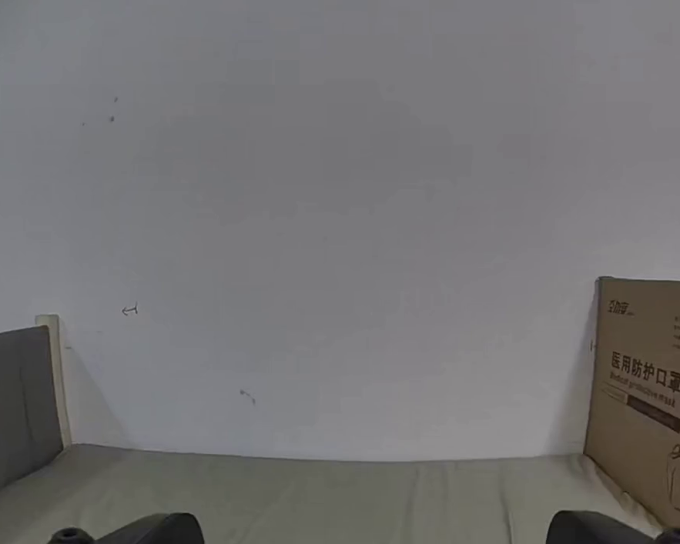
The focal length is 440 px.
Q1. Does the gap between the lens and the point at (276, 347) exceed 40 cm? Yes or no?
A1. yes

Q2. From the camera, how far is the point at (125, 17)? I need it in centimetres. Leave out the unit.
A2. 111.8

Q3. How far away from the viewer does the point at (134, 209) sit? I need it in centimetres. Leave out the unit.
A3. 110.2

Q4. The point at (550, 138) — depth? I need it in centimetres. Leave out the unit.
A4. 104.2

